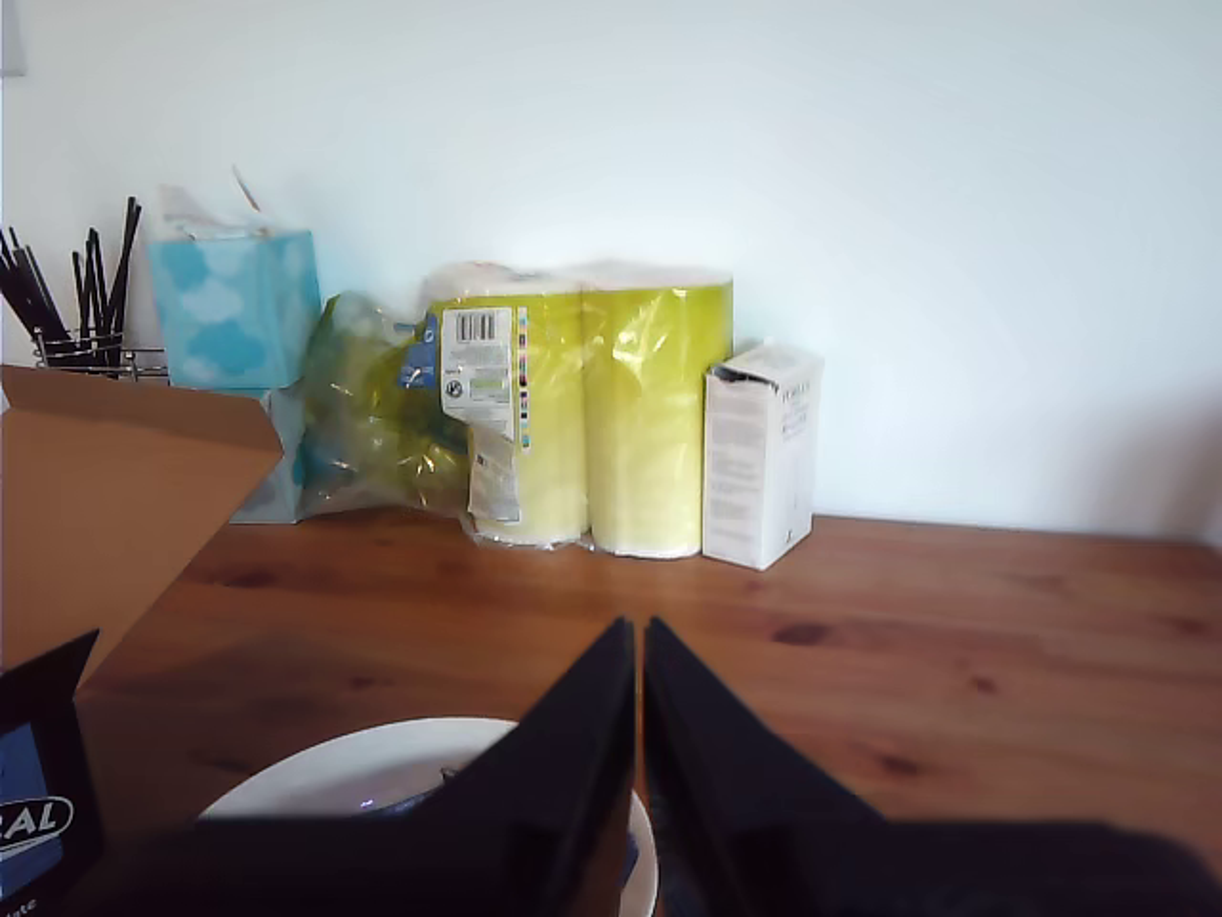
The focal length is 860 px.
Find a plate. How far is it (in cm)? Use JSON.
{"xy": [350, 774], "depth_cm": 39.4}
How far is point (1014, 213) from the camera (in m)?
0.647
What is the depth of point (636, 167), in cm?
69.8
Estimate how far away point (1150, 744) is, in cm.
44.4
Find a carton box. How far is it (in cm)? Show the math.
Pixel: (760, 396)
Edge pixels: (750, 565), (766, 346)
Size in the image = sqrt((766 - 750)^2 + (565 - 346)^2) = 220 px
Real size ≈ 17.1 cm
Distance from the camera = focal length * real size / size in the image = 860 * 17.1 / 220 = 66.8 cm
